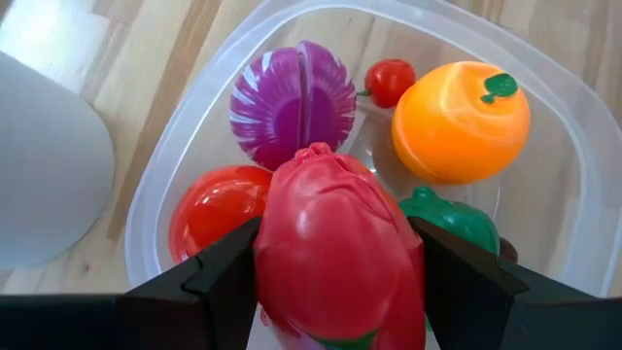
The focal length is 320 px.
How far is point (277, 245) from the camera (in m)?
0.078
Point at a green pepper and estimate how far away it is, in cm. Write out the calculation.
Position in the image: (452, 215)
Endpoints: (410, 198), (498, 237)
Span in the image = √((498 - 410)² + (237 - 198)²) = 96 px
True span ≈ 3.3 cm
Distance from the camera = focal length × true span / span in the image = 320 × 3.3 / 96 = 11.0 cm
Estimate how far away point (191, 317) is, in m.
0.053
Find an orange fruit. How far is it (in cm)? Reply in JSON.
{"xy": [461, 118], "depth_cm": 11.8}
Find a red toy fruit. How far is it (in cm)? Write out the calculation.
Position in the image: (224, 199)
Endpoints: (169, 232), (270, 172)
Span in the image = √((270 - 169)² + (232 - 172)²) = 117 px
True span ≈ 4.7 cm
Distance from the camera = focal length × true span / span in the image = 320 × 4.7 / 117 = 12.9 cm
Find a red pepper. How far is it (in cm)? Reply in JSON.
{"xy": [340, 246], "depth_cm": 7.5}
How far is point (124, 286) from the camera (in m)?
0.157
